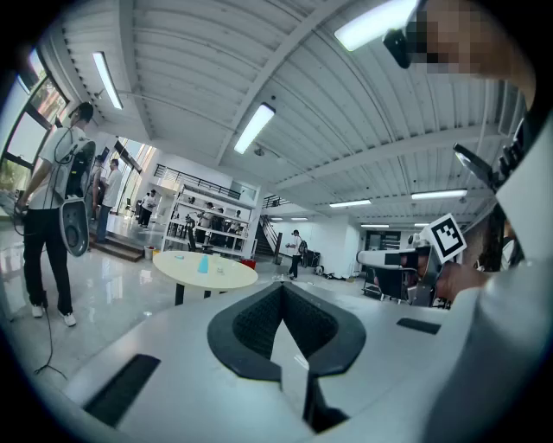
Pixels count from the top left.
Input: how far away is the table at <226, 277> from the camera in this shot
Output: Approximately 100 centimeters
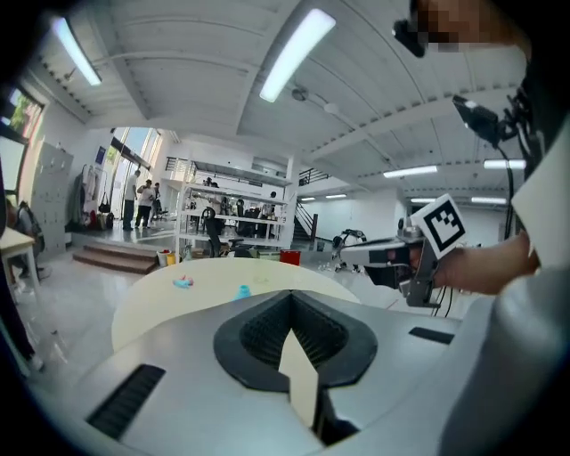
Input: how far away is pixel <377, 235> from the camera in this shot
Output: Approximately 457 centimeters
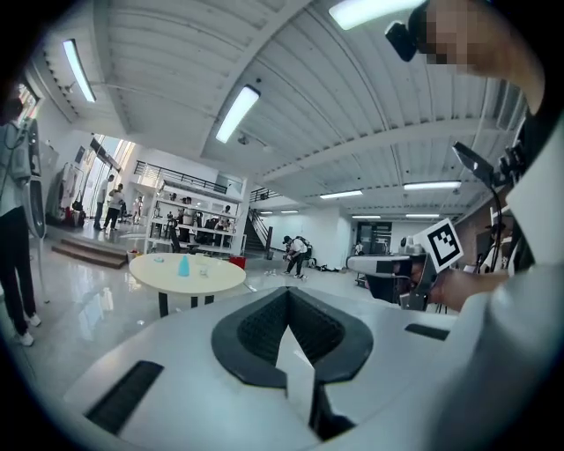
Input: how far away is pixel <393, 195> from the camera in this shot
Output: Approximately 344 centimeters
